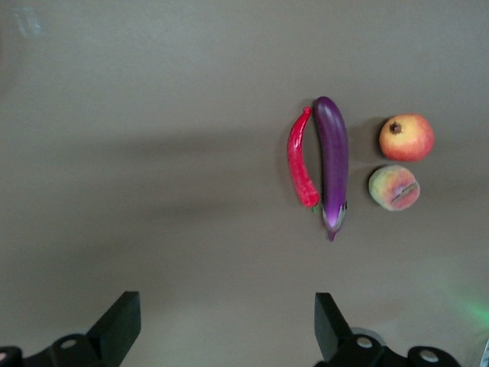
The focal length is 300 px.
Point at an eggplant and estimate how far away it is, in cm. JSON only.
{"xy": [331, 129], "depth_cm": 44.5}
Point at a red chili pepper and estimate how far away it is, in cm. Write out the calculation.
Pixel: (308, 194)
Edge pixels: (298, 118), (306, 207)
Size in the image = sqrt((306 - 298)^2 + (207 - 118)^2) = 89 px
Actual size: about 14.5 cm
Depth = focal length * actual size / size in the image = 300 * 14.5 / 89 = 48.9 cm
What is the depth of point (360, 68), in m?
0.46
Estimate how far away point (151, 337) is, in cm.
51.2
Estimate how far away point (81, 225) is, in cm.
42.3
